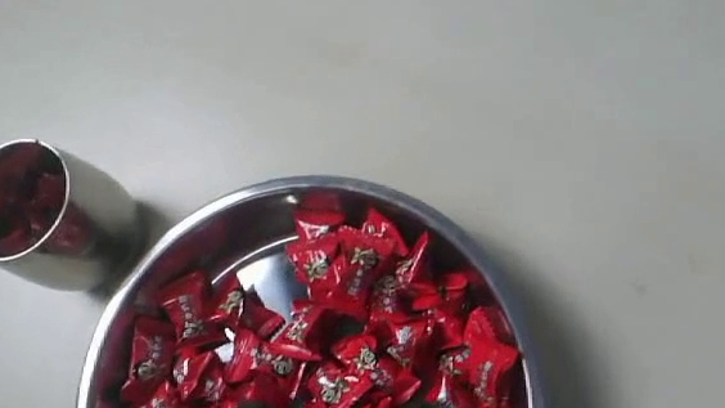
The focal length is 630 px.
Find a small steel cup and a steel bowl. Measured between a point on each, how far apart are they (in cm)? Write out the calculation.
Small steel cup: pixel (95, 234), depth: about 33.9 cm
Steel bowl: pixel (238, 234), depth: about 35.3 cm
Offset across the image: about 7.3 cm
Depth offset = 35.3 - 33.9 = 1.4 cm
Straight-line distance = sqrt(offset across the image^2 + depth offset^2) = sqrt(7.3^2 + 1.4^2) = 7.4 cm
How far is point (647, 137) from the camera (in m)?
0.327
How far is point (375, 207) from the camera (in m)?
0.323
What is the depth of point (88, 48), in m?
0.439
